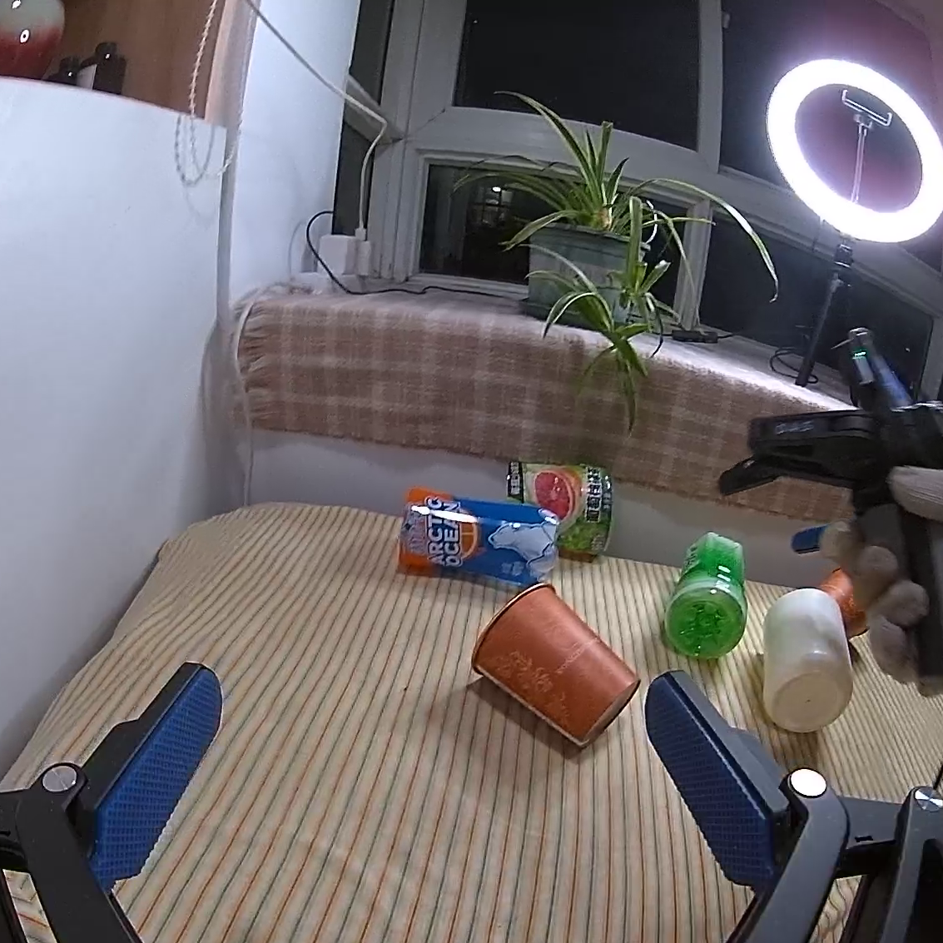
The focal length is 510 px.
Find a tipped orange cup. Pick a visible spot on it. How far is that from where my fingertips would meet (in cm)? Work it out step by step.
Where the fingertips would meet: at (428, 659), depth: about 13.1 cm
Tipped orange cup: at (553, 662), depth: about 26.6 cm
Ahead = object depth - fingertip depth = 26.6 - 13.1 = 13.5 cm
Right of the fingertips: about 6.7 cm
Down from the fingertips: about 4.0 cm
Straight-line distance = sqrt(ahead^2 + right^2 + down^2) = sqrt(13.5^2 + 6.7^2 + 4.0^2) = 15.6 cm
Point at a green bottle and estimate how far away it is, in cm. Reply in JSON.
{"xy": [707, 608], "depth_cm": 33.3}
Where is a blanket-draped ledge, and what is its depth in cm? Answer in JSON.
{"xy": [428, 384], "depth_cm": 46.6}
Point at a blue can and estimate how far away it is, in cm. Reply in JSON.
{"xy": [478, 546], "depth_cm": 39.2}
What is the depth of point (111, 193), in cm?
26.3
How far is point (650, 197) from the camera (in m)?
0.927
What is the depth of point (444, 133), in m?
0.916
